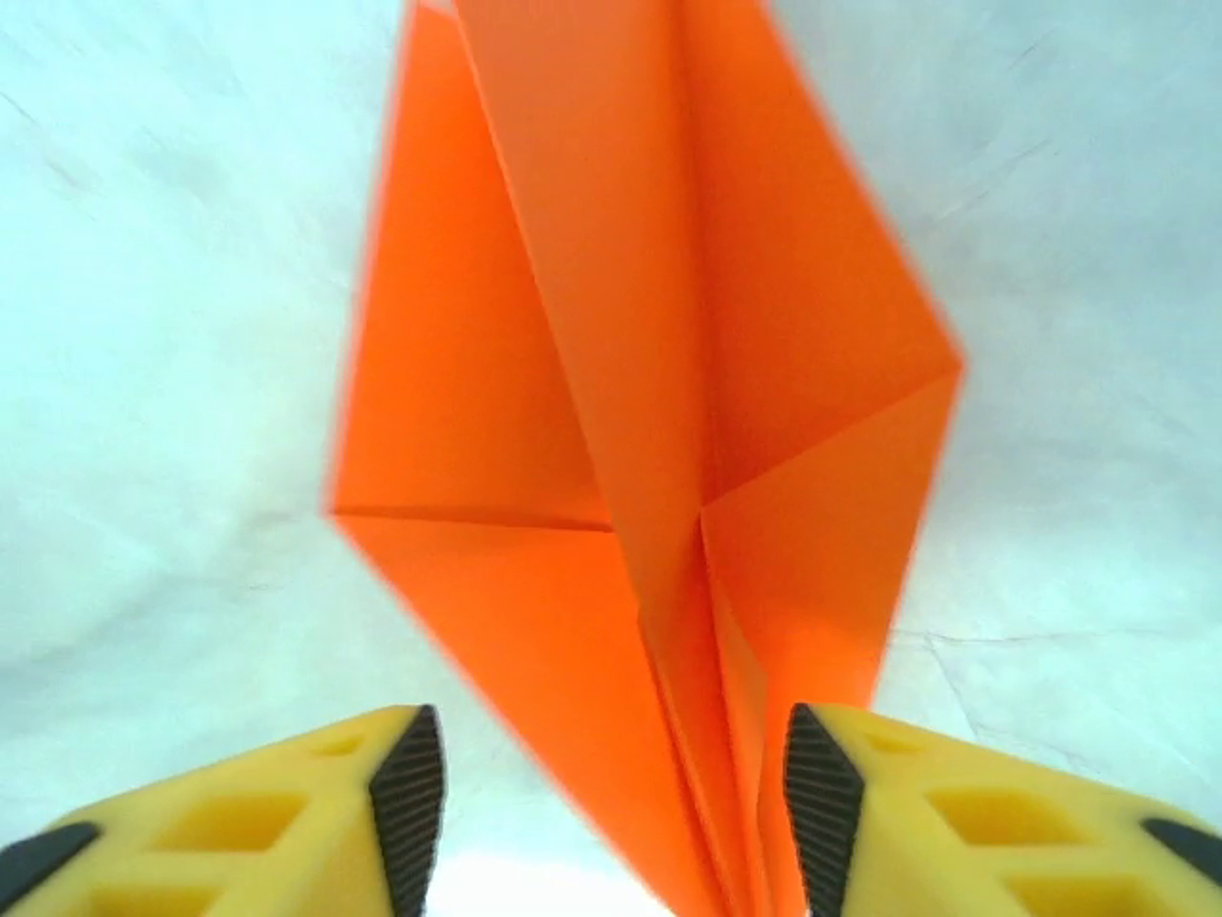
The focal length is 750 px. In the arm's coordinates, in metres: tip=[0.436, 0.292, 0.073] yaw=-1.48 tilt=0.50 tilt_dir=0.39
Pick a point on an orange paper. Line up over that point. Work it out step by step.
Orange paper: at (655, 381)
Spot straight below the gripper: (648, 666)
Gap right in the image ≈ 0.003 m
Gap up in the image ≈ 0.047 m
Image right, in the arm's axes = (cos(yaw), sin(yaw)) = (cos(-1.48), sin(-1.48)) = (0.091, -0.996)
Image up, in the arm's axes = (-sin(yaw), cos(yaw)) = (0.996, 0.091)
Move = gap right × image right + gap up × image up = 0.003 × (0.091, -0.996) + 0.047 × (0.996, 0.091) = (0.047, 0.001) m
Goal = tip + move = (0.436, 0.292) + (0.047, 0.001) = (0.483, 0.293) m
Distance to move = √(0.047² + 0.001²) = 0.047 m
Lined up to begin with (within 0.02 m)? 0.047 ≥ 0.02, so no
